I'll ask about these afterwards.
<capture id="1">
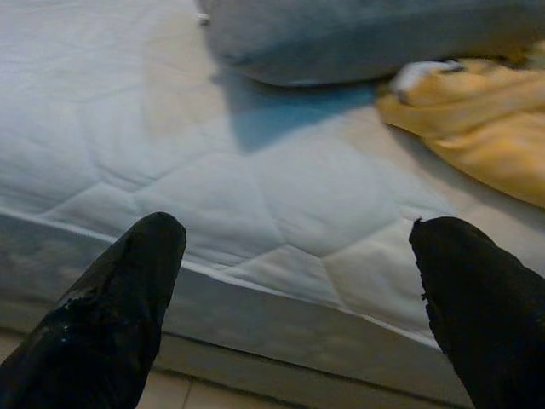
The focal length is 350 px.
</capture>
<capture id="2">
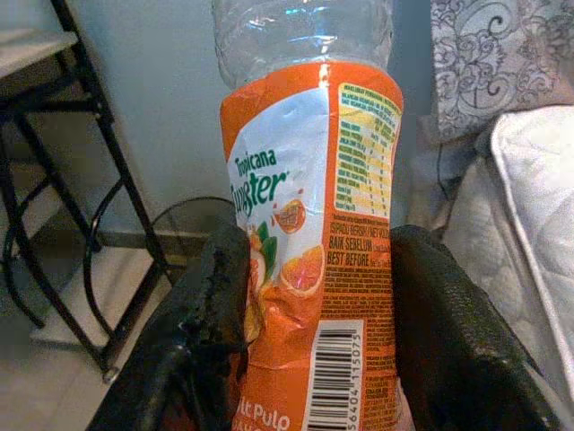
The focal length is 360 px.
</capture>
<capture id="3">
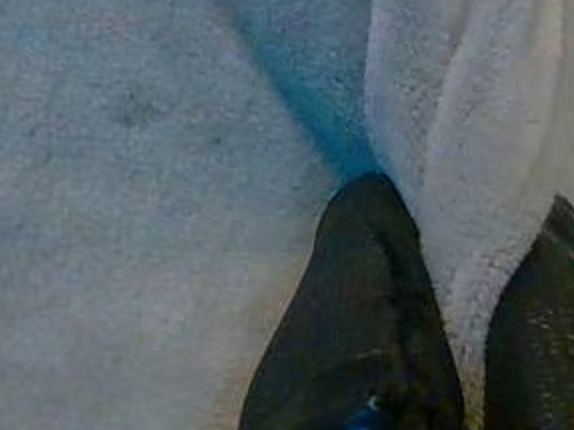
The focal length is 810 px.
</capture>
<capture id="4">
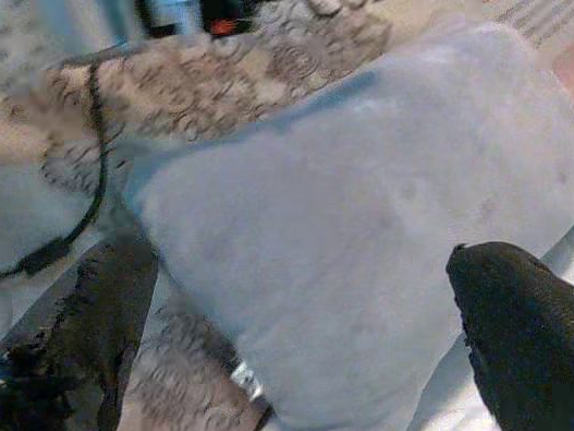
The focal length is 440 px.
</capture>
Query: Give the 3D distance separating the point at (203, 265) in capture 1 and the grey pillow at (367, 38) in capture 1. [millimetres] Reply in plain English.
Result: distance from the point at (203, 265) in capture 1 to the grey pillow at (367, 38) in capture 1 is roughly 239 mm
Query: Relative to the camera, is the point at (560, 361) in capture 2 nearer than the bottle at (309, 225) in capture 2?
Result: no
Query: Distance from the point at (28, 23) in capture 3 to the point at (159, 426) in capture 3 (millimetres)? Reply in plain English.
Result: The segment joining the point at (159, 426) in capture 3 and the point at (28, 23) in capture 3 has a length of 53 mm.
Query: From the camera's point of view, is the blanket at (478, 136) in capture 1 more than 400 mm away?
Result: no
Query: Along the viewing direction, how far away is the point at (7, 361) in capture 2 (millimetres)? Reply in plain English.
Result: Looking through the camera, the point at (7, 361) in capture 2 is about 912 mm away.
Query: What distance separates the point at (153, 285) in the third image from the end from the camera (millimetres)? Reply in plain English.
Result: The z-distance from the camera to the point at (153, 285) in the third image from the end is 1031 mm.
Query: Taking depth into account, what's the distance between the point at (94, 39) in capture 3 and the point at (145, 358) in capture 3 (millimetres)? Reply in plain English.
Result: From the point at (94, 39) in capture 3 to the point at (145, 358) in capture 3 it is 41 mm.
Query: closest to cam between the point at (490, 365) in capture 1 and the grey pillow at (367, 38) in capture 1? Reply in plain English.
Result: Of the point at (490, 365) in capture 1 and the grey pillow at (367, 38) in capture 1, the one in front from the camera's view is the point at (490, 365) in capture 1.
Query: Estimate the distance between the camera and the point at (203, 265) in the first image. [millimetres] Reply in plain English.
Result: The point at (203, 265) in the first image sits 318 mm from the camera.
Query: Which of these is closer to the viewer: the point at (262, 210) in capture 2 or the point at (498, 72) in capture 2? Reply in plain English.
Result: Weighing the point at (262, 210) in capture 2 against the point at (498, 72) in capture 2 for camera distance, the nearer is the point at (262, 210) in capture 2.
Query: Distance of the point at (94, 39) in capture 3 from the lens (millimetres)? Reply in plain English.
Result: Measured from the camera, the point at (94, 39) in capture 3 is 103 mm away.
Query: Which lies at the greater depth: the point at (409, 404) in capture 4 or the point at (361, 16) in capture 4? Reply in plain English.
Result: Ranking the point at (409, 404) in capture 4 and the point at (361, 16) in capture 4 by depth, the farther comes out as the point at (361, 16) in capture 4.
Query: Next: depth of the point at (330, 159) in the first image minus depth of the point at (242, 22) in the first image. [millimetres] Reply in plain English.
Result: The distance from the camera to the point at (330, 159) in the first image minus the distance to the point at (242, 22) in the first image comes out to 61 mm.
